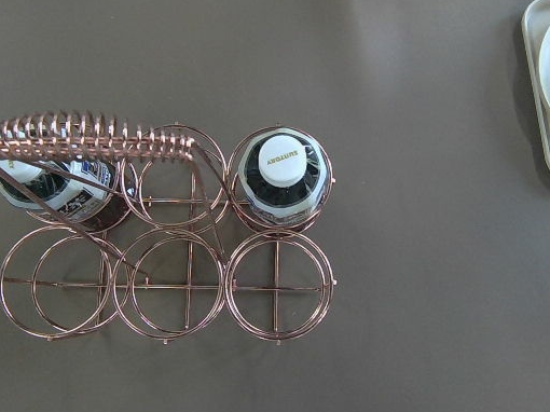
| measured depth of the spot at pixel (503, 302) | 506 mm. |
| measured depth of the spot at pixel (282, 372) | 488 mm. |
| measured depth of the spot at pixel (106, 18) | 555 mm. |
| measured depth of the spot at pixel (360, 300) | 503 mm. |
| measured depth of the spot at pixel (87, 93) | 538 mm. |
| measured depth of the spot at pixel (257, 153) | 341 mm. |
